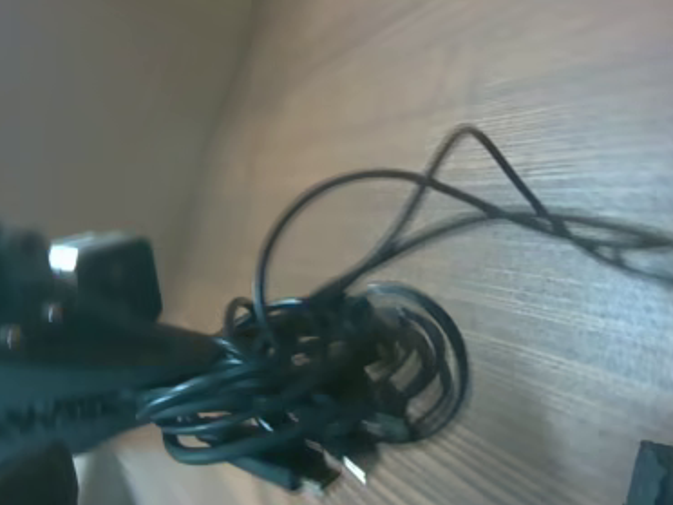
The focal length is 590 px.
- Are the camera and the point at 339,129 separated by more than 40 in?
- No
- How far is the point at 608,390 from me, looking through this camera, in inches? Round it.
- 9 in
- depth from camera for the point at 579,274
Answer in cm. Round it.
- 25 cm
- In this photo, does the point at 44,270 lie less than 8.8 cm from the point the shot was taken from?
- No
